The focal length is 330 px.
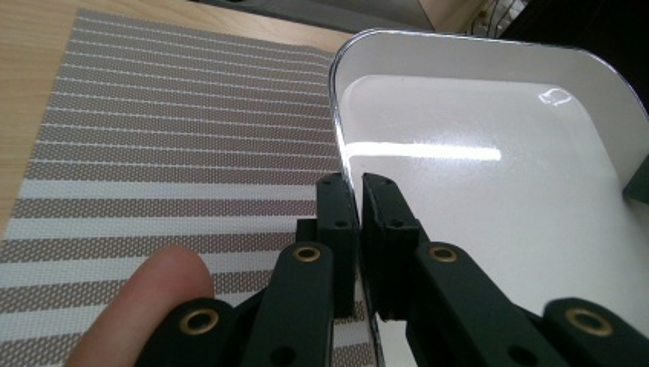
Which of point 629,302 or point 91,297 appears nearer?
point 629,302

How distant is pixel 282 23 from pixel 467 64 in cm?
20.8

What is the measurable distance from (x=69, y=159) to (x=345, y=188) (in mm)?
177

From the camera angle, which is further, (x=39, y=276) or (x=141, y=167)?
(x=141, y=167)

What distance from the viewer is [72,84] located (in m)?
0.212

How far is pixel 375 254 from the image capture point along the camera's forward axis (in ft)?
0.252

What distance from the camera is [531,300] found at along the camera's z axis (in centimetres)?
12.4

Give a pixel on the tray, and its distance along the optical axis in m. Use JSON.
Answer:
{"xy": [492, 175], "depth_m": 0.161}

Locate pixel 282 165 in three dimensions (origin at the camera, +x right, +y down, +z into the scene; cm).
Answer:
(-2.8, -1.2, 23.2)

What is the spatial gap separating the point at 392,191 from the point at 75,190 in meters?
0.178

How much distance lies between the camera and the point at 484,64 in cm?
17.9

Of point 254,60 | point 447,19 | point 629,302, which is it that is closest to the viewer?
point 629,302

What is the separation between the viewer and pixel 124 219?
179 millimetres

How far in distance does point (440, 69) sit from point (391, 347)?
0.142m

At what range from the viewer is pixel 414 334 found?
2.77 inches

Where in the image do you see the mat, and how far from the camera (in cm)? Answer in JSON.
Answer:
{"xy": [169, 153], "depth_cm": 20.9}

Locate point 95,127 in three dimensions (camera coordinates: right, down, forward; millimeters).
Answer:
(-139, -34, 202)

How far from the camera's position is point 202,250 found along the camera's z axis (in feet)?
0.604

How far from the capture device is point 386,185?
0.298 feet
